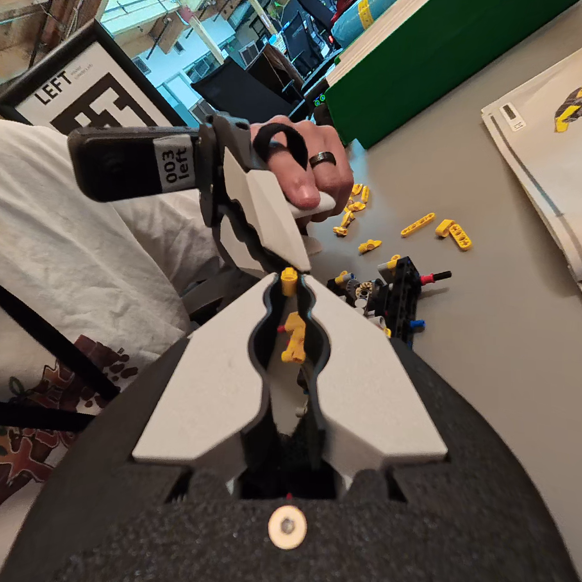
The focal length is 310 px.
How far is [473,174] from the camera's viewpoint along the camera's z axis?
0.940 feet

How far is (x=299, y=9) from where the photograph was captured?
378.9 centimetres

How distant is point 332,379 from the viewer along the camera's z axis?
0.080 meters

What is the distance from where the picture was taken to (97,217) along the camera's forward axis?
0.333 metres

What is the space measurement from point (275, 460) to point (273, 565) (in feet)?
0.544

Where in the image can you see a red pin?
(282, 329)

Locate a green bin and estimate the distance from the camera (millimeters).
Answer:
(446, 45), 396 millimeters

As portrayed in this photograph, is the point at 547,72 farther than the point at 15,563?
Yes

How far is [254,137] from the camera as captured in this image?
0.216m

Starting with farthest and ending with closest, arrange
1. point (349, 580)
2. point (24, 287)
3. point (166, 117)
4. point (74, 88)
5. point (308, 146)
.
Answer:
point (166, 117) > point (74, 88) > point (24, 287) > point (308, 146) > point (349, 580)

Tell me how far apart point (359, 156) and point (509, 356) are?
1.366 ft

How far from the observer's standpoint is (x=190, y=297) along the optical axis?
635 millimetres

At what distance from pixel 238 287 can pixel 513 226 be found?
29.7 centimetres

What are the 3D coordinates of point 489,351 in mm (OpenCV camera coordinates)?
(111, 35, 174)

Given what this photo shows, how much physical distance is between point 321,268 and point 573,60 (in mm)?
289

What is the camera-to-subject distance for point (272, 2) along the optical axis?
5260mm

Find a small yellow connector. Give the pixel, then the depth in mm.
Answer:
(288,280), 140 mm

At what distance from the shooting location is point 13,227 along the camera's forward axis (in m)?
0.276

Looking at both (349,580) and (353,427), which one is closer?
(349,580)

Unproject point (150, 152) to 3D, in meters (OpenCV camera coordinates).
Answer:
(-0.098, -0.095, 0.228)
